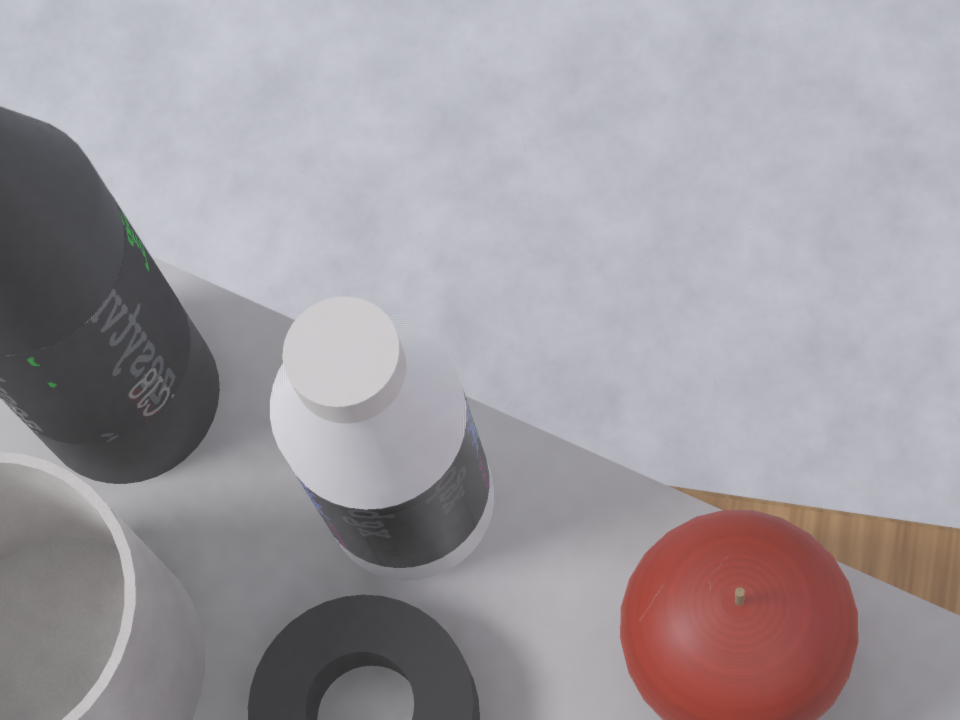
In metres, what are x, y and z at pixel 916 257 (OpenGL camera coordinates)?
(0.332, 0.078, -1.568)

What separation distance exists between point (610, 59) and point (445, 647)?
1106 millimetres

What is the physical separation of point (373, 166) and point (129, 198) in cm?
19.9

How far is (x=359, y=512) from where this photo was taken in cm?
56.6

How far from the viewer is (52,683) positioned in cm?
63.0

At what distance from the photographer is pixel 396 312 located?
159.8cm

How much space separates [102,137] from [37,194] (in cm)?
119.4

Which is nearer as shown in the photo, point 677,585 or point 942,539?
point 677,585

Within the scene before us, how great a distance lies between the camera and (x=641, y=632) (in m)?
0.569

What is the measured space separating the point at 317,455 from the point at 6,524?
0.130 metres

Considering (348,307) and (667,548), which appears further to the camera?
(667,548)

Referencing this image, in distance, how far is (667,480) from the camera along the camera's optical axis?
1.527 metres

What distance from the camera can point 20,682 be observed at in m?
0.631

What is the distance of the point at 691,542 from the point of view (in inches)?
22.49

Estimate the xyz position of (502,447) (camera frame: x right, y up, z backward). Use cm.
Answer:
(0.7, -2.7, -64.5)

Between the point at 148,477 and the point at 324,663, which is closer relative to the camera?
the point at 324,663

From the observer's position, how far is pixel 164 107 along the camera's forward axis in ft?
5.525
